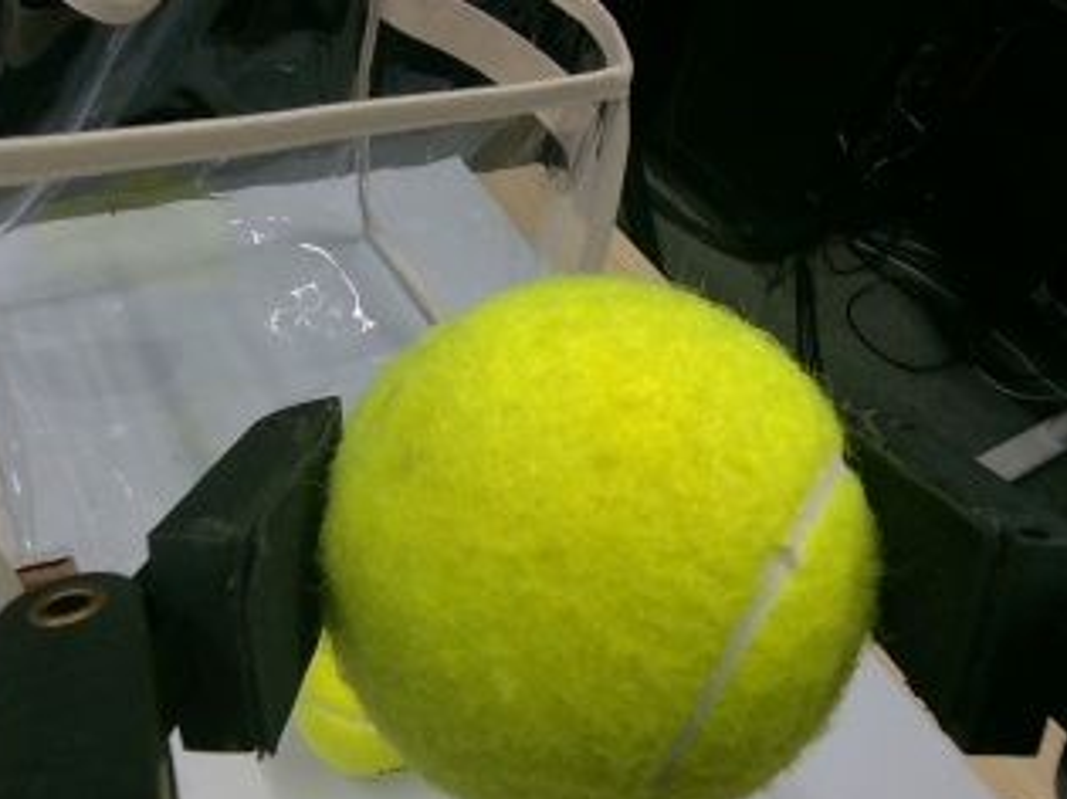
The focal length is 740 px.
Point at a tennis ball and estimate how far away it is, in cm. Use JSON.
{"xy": [597, 529], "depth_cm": 6.8}
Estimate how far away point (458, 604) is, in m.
0.070
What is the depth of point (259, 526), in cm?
7.0
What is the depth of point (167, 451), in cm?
36.1
